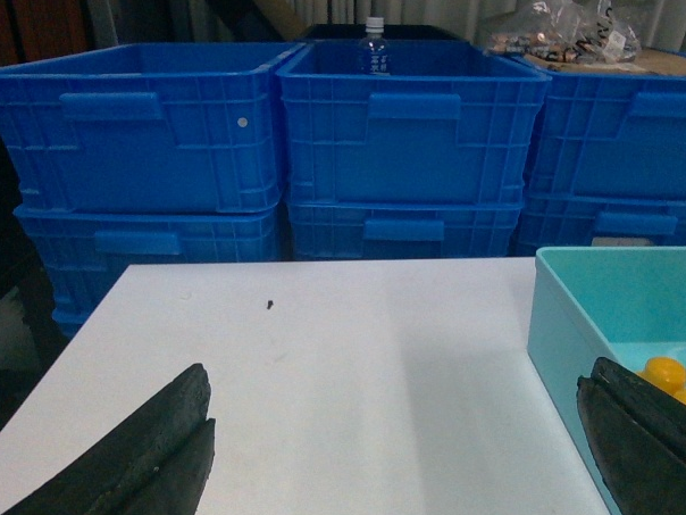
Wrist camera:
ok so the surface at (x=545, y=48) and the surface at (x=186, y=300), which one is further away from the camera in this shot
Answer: The surface at (x=545, y=48), by depth.
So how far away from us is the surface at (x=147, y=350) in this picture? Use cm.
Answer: Maybe 44 centimeters.
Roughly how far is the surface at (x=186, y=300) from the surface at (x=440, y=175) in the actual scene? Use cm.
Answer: roughly 34 centimeters
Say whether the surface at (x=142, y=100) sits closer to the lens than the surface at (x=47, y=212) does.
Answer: yes
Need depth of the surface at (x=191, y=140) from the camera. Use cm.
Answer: About 52 centimeters from the camera.
